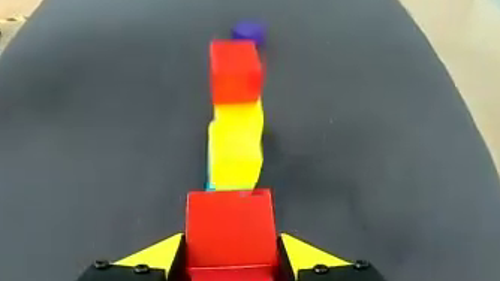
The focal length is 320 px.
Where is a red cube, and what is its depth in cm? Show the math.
Position in the image: (235, 60)
Endpoints: (236, 41), (236, 102)
Size in the image = 102 - 41 = 61 px
Physical size ~ 4.0 cm
Distance from the camera = focal length * physical size / size in the image = 320 * 4.0 / 61 = 21.0 cm
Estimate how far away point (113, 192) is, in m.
0.256
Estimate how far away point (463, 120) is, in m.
0.344
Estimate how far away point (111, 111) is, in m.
0.313
